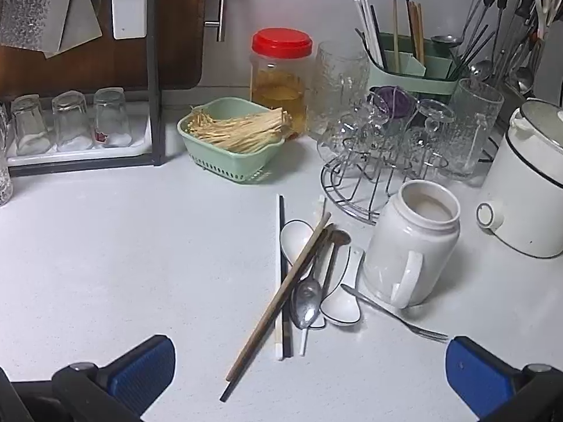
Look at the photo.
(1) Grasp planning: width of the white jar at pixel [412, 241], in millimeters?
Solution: 84
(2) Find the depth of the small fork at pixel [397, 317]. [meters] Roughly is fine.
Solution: 0.47
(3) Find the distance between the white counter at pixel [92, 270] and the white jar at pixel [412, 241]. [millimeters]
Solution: 343
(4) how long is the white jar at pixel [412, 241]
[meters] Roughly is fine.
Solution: 0.15
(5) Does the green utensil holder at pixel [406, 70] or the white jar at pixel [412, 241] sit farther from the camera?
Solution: green utensil holder
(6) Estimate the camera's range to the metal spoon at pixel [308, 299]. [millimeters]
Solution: 462
